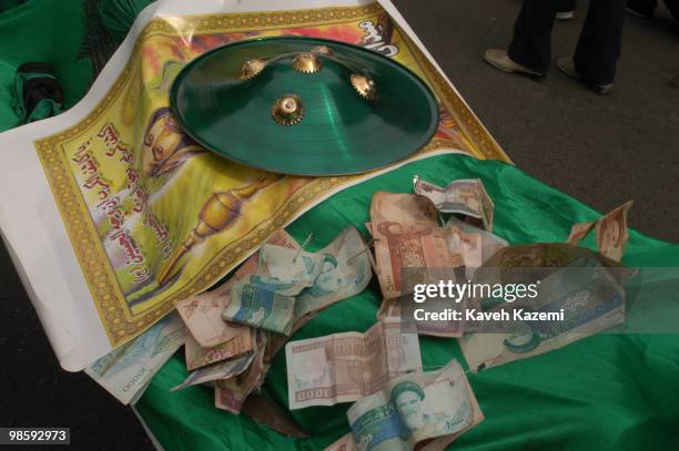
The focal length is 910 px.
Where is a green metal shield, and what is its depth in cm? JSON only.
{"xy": [321, 101], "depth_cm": 122.0}
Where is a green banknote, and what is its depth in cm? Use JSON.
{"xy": [261, 304], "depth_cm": 106.2}
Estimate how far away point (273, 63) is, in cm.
126.2
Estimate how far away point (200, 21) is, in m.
1.425
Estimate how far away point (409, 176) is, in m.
1.206
